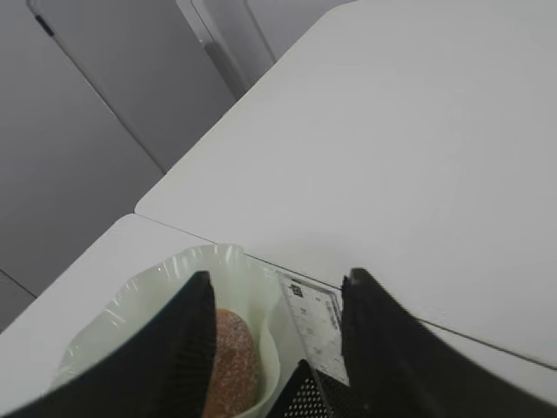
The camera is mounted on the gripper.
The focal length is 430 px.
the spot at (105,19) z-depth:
104 cm
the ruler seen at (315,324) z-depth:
16 cm
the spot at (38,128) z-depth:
95 cm
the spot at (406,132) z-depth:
47 cm
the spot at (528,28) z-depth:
50 cm
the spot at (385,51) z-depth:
65 cm
